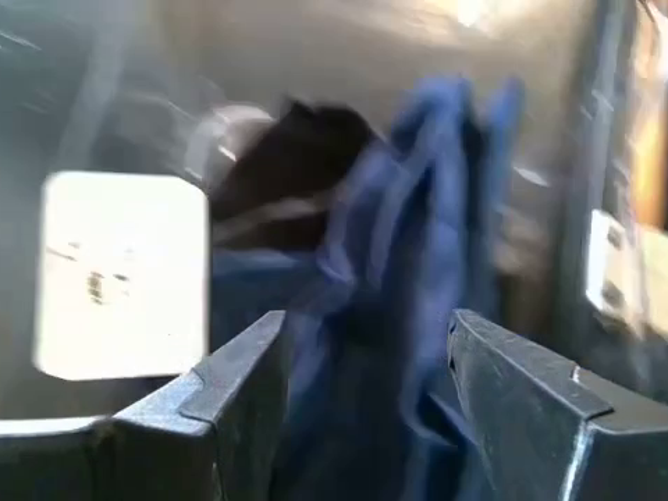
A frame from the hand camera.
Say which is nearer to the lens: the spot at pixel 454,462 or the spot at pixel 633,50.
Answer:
The spot at pixel 454,462.
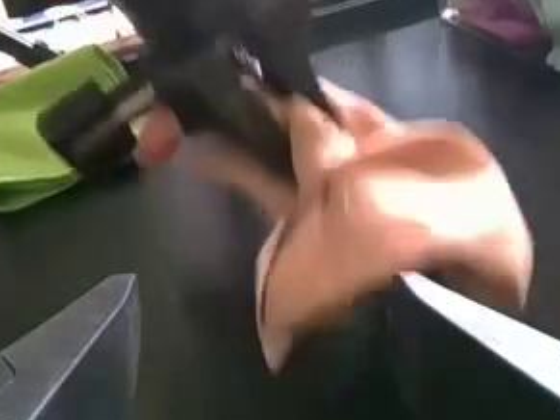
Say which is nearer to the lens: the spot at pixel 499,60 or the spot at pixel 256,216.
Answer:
The spot at pixel 256,216.
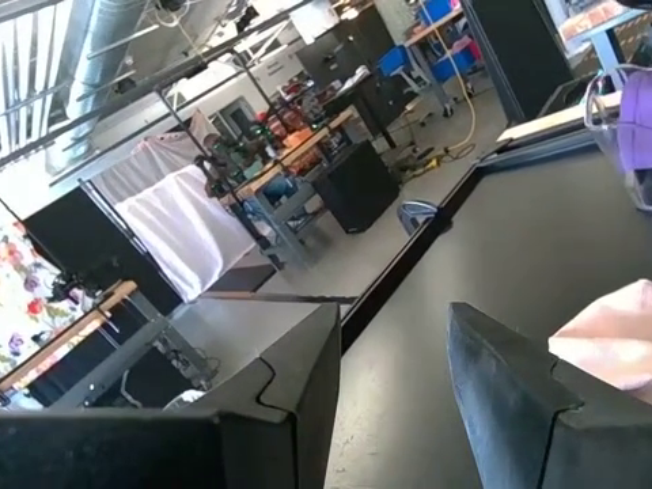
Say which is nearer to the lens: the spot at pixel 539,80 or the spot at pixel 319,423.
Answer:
The spot at pixel 319,423.
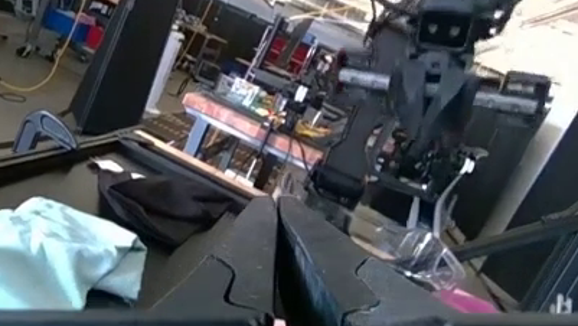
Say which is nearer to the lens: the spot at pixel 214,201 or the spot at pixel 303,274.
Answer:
The spot at pixel 303,274.
